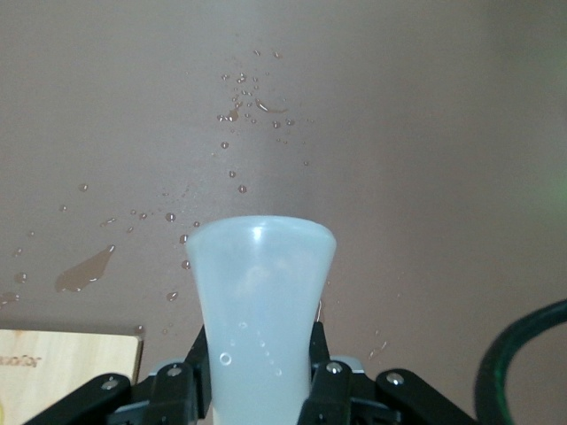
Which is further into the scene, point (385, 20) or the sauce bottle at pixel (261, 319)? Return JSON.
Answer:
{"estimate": "point (385, 20)"}
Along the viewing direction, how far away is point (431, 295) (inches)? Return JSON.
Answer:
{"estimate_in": 15.7}
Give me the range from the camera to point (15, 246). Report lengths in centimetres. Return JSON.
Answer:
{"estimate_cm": 36.4}
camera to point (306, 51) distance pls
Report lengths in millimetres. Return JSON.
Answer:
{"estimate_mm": 491}
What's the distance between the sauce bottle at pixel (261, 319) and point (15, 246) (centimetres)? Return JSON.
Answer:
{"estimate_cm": 37.0}
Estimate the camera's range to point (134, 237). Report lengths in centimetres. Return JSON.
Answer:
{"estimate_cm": 38.2}
